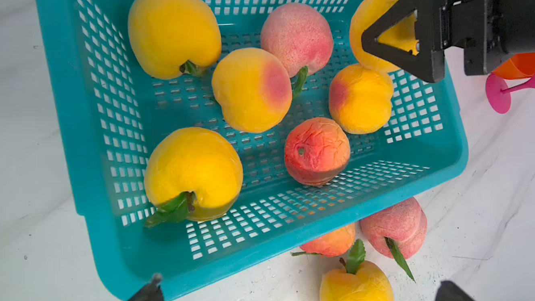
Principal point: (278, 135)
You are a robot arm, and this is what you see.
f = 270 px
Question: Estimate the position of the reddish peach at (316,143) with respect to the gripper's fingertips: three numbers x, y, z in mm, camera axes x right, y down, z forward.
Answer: (26, -47, 171)

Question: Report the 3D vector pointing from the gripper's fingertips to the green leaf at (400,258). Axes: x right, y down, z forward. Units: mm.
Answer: (118, 71, 199)

